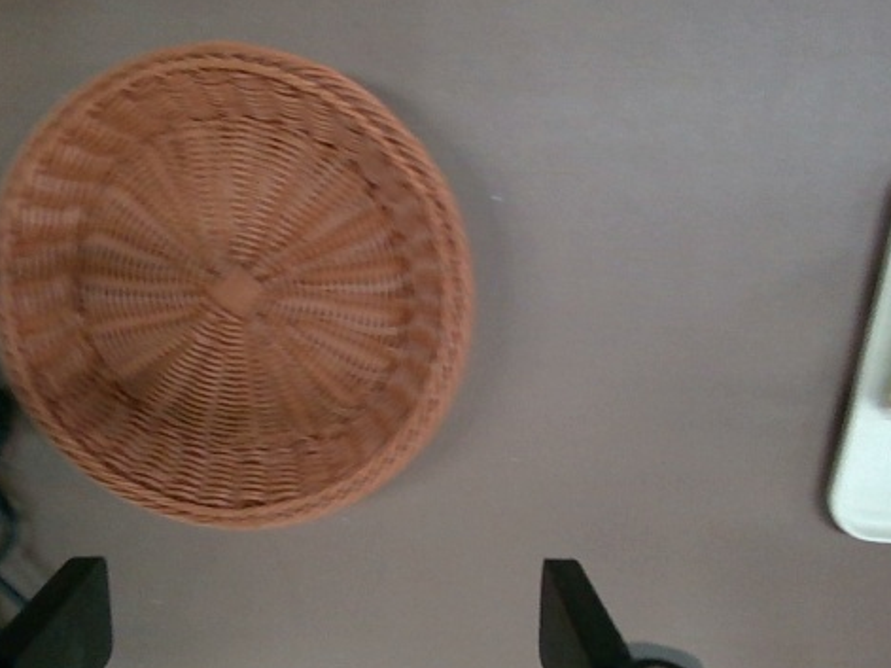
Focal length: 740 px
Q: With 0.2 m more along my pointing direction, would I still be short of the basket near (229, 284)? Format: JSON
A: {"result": true}
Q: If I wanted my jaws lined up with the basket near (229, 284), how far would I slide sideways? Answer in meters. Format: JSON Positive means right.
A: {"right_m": -0.086}
